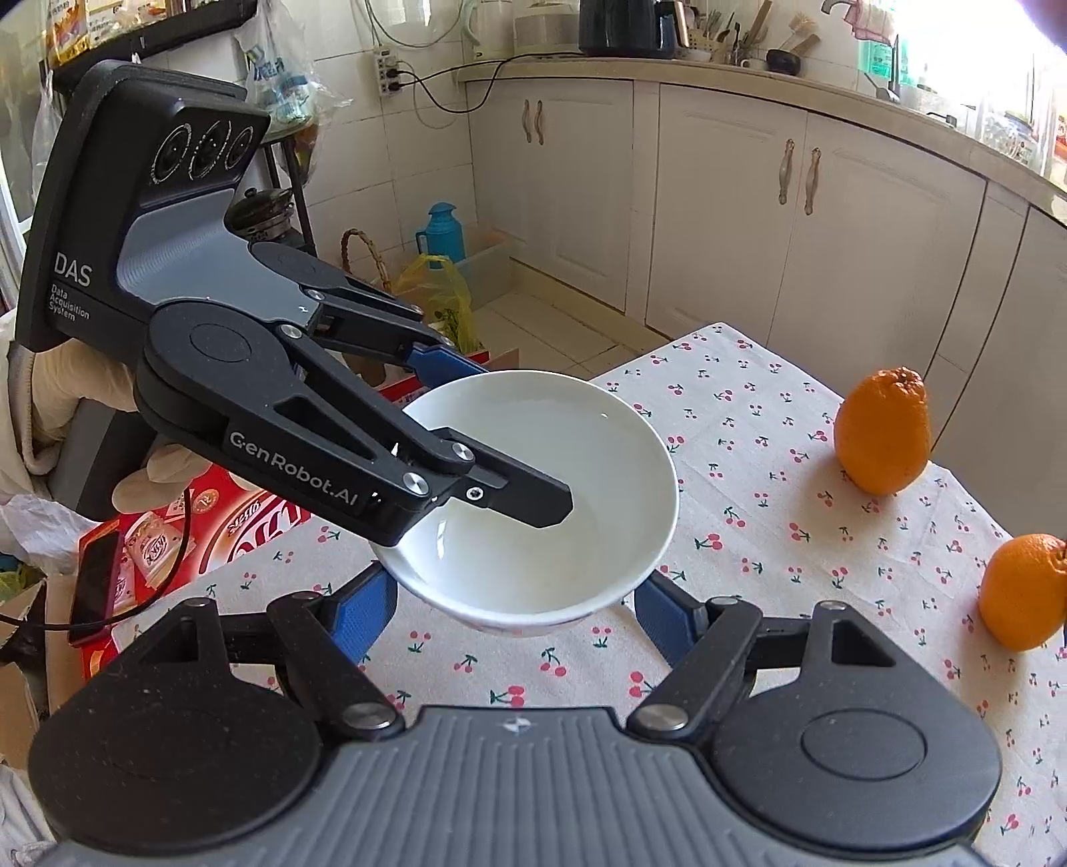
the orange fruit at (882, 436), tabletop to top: 0.088 metres
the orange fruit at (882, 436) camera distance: 0.270 metres
